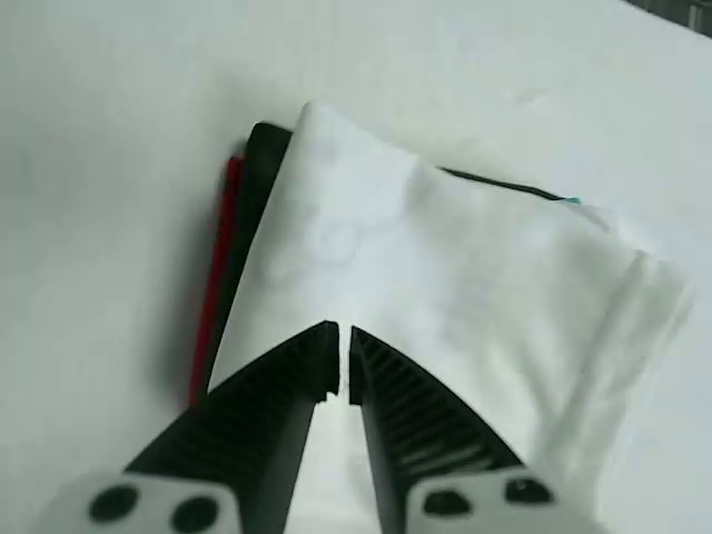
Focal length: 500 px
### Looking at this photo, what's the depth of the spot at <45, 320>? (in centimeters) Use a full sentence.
From the viewpoint of this photo, the spot at <45, 320> is 22.1 cm away.

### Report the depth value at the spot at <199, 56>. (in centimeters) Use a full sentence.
Relative to the camera, the spot at <199, 56> sits at a depth of 24.2 cm.

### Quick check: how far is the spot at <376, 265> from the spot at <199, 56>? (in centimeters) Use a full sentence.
Measured point to point, the spot at <376, 265> and the spot at <199, 56> are 13.2 cm apart.

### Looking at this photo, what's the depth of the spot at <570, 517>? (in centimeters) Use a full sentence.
Looking through the camera, the spot at <570, 517> is about 7.3 cm away.

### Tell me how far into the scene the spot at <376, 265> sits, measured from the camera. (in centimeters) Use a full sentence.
The depth of the spot at <376, 265> is 22.8 cm.

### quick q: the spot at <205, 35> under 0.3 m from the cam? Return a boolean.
True

